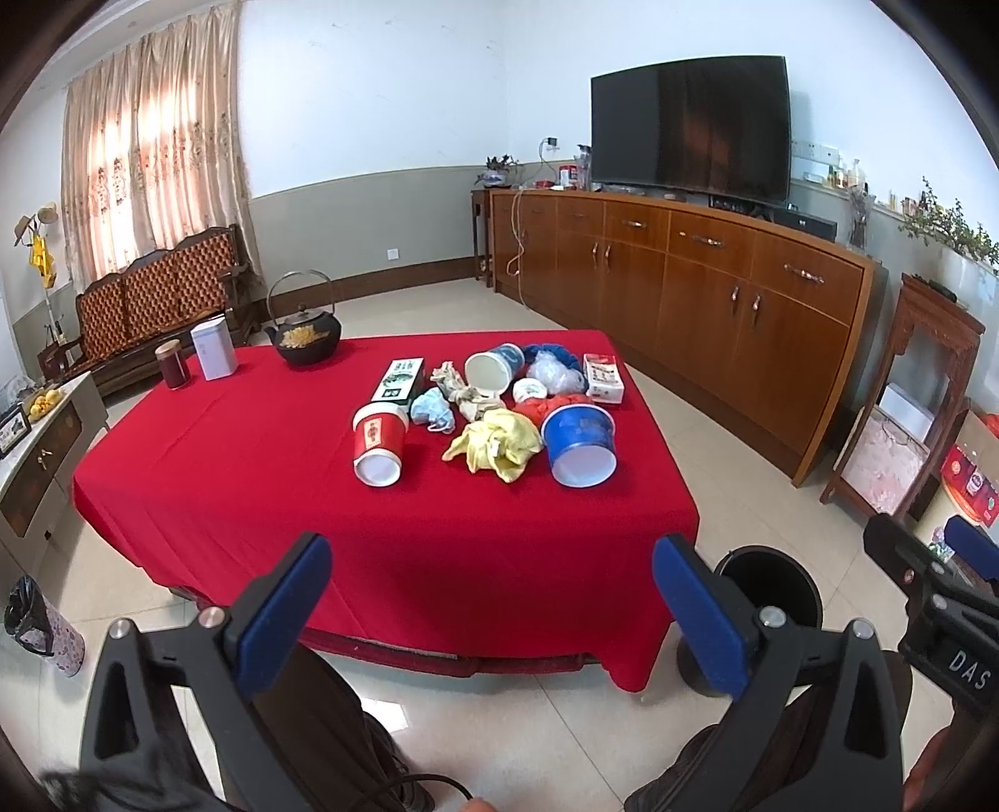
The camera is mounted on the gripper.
Query: If the arm slides the TV to the right in the image, does that move it away from or toward the red cup?
Result: away from
Query: Moving the TV the least distance sideways to touch a side border, which border, left or right, would it touch?
Result: right
Query: Under the rule 'ignore the TV unless it is the nearer of it and the red cup to the lens', is the TV ignored?
Result: yes
Query: Does `assert z(the TV) <= z(the red cup)` pass, with z the distance along the camera's optical axis?
Result: no
Query: If the robot collected items in top-down order as shown in the photo, which of the TV or the red cup would be collected earlier?
Result: the TV
